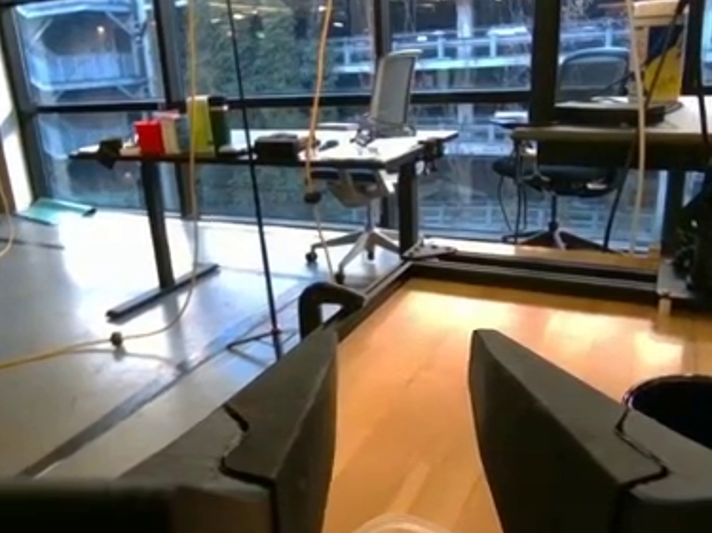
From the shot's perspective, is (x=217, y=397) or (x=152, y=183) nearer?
(x=217, y=397)

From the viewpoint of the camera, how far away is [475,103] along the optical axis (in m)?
3.268

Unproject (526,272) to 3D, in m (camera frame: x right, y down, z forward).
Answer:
(0.222, 0.007, 0.807)

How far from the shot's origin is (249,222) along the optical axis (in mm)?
3750

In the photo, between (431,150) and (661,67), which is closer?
(661,67)

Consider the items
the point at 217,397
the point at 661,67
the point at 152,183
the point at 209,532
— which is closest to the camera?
the point at 209,532

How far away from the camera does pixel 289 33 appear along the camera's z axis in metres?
3.441

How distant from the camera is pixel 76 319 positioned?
9.153ft

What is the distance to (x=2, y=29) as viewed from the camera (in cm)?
402.3

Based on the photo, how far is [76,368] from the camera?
7.747 ft

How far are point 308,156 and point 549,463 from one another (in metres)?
2.158

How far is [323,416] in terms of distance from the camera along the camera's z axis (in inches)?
3.22

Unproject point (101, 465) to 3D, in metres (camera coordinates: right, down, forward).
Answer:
(-0.750, 0.586, 1.792)

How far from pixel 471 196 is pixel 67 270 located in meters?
2.301

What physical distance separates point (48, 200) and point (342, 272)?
8.498 feet

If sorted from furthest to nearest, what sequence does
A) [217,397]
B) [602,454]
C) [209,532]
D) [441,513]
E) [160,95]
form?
[160,95] > [217,397] > [441,513] > [602,454] > [209,532]

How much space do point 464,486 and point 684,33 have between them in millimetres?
1270

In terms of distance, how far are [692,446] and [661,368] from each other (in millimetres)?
582

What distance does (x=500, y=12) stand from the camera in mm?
3085

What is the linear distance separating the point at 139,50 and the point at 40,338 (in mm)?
2048

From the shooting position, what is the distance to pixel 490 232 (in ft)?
11.195

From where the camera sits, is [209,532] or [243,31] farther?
[243,31]

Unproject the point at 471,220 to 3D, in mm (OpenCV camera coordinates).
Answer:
(641, -256, 3443)
